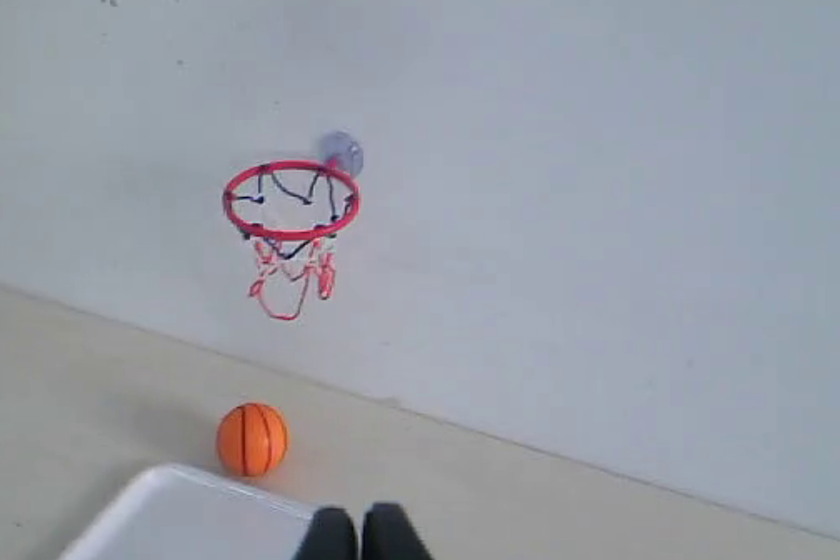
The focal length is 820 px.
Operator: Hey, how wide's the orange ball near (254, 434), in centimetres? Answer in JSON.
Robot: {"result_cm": 5.6}
